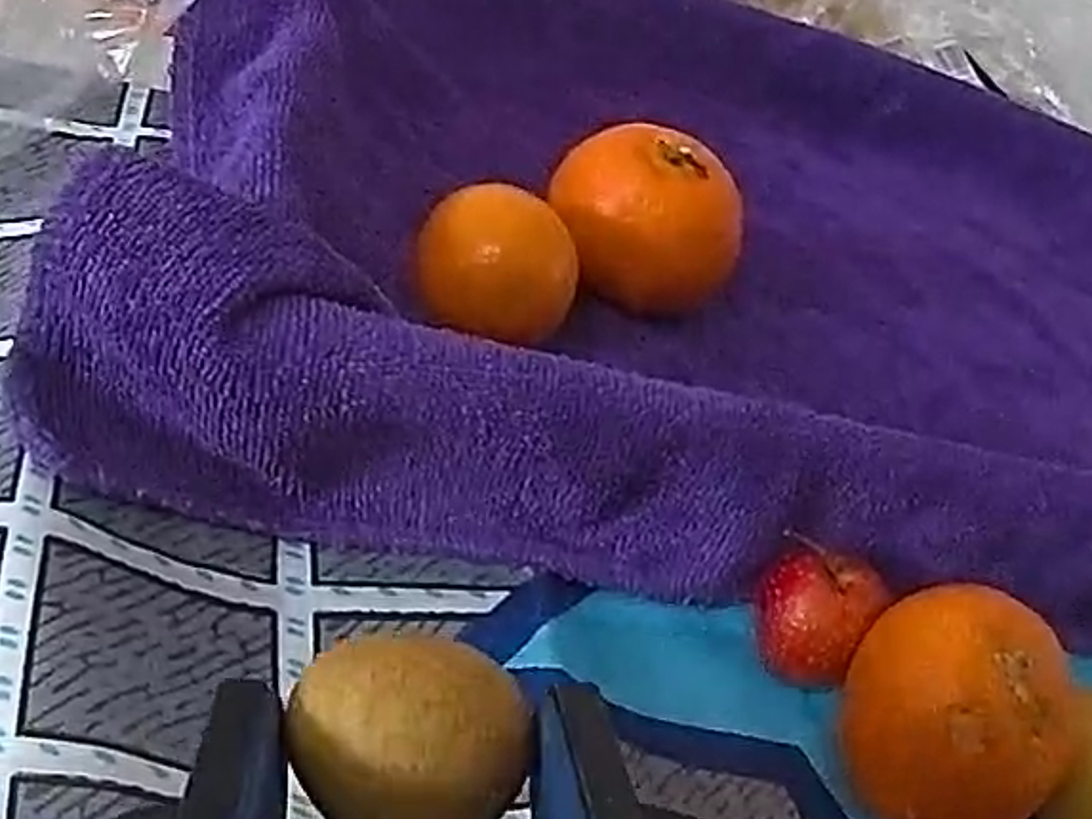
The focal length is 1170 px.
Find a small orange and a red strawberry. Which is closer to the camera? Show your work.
Small orange: at (650, 210), depth ≈ 23.1 cm
Red strawberry: at (820, 597), depth ≈ 18.2 cm
Depths: 18.2 < 23.1
Closer to the camera: red strawberry
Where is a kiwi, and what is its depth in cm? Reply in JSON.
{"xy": [406, 734], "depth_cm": 11.0}
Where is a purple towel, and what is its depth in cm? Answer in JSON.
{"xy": [948, 357], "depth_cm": 27.6}
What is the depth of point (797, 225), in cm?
30.5
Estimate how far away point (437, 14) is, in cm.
31.3
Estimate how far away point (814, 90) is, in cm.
34.8
